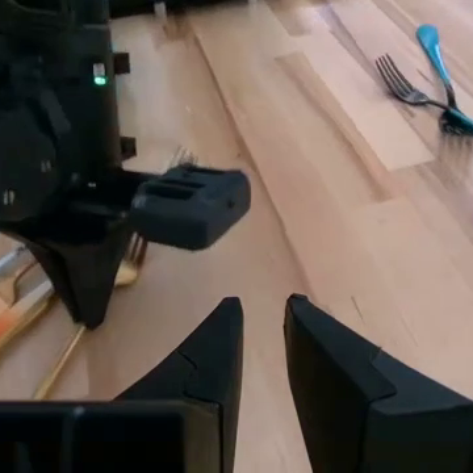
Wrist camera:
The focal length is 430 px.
TCP delta to the blue handle at pixel column 427, row 32:
Right 19.0 centimeters, up 10.2 centimeters, forward 37.6 centimeters.
